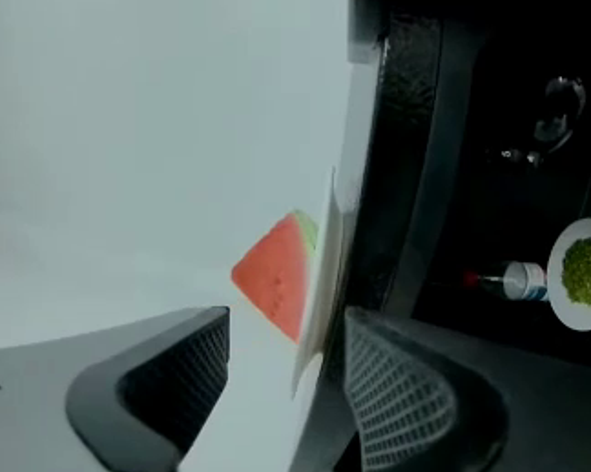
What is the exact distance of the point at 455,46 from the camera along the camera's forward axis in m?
0.072

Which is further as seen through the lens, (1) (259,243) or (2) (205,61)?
(2) (205,61)

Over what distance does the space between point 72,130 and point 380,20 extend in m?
0.783

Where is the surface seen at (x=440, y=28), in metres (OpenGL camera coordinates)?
(0.050, 0.067, -0.070)

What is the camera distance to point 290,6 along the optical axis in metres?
0.370

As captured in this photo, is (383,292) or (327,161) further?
(327,161)

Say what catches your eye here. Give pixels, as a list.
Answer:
- plate (318, 292)

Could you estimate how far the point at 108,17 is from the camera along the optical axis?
0.408 meters

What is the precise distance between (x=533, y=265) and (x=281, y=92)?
51.9 cm

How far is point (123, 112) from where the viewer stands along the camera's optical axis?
501 millimetres

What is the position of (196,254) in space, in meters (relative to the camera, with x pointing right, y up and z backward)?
(-0.226, -0.047, -0.619)

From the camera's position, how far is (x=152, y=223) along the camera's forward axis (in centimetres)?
60.6

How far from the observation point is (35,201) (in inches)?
26.44

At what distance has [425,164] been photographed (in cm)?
9.1

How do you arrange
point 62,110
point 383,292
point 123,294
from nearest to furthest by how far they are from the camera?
point 383,292
point 62,110
point 123,294

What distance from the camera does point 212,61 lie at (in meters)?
0.431

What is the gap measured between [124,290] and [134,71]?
58.6 cm

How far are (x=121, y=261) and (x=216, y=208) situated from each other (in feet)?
1.147
